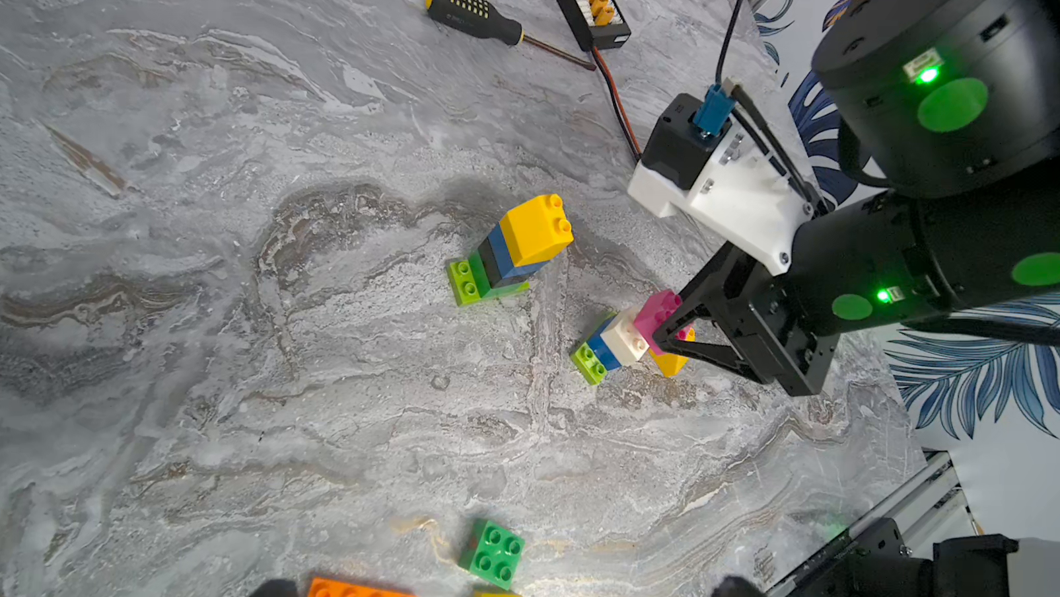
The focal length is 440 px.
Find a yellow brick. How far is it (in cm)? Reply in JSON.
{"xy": [533, 223], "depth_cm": 28.0}
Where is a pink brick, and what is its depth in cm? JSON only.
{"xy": [661, 303], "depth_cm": 33.2}
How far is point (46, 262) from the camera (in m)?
0.240
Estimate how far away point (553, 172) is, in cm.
41.9
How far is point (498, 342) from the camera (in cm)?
35.0
